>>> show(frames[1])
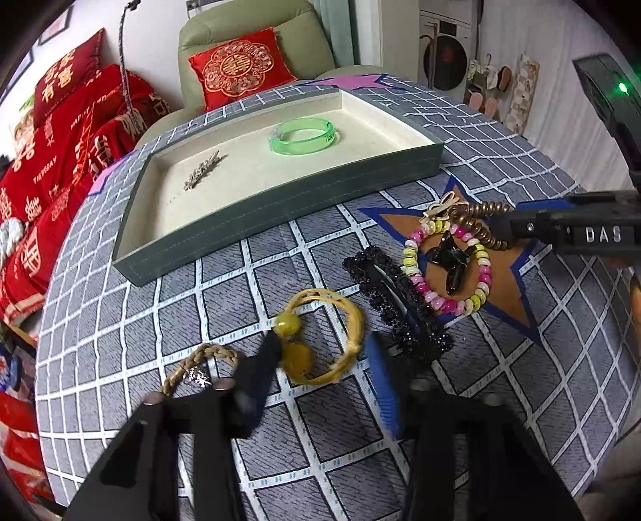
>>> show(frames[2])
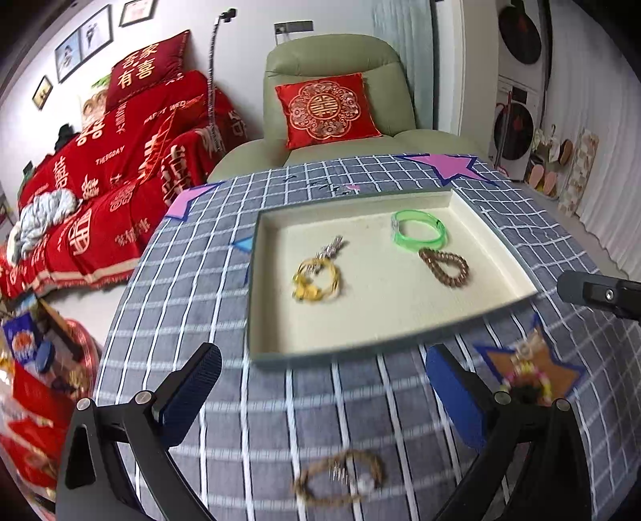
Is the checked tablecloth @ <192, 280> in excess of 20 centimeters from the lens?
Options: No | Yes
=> Yes
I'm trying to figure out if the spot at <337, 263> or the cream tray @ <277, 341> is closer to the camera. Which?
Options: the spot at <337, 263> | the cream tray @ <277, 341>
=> the cream tray @ <277, 341>
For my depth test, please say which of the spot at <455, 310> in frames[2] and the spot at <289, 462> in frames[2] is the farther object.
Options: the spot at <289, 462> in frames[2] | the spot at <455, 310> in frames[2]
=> the spot at <455, 310> in frames[2]
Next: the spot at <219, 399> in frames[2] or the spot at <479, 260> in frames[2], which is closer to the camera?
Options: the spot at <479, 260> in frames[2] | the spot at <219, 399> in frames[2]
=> the spot at <219, 399> in frames[2]
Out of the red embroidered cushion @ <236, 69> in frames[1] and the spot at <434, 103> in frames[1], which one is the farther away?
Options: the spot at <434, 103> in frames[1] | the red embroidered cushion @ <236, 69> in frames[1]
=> the red embroidered cushion @ <236, 69> in frames[1]
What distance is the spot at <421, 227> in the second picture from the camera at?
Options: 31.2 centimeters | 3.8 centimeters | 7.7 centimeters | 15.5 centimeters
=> 31.2 centimeters
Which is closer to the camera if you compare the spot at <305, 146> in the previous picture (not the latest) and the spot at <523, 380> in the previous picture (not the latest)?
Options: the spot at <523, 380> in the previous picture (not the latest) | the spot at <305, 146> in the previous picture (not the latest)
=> the spot at <523, 380> in the previous picture (not the latest)
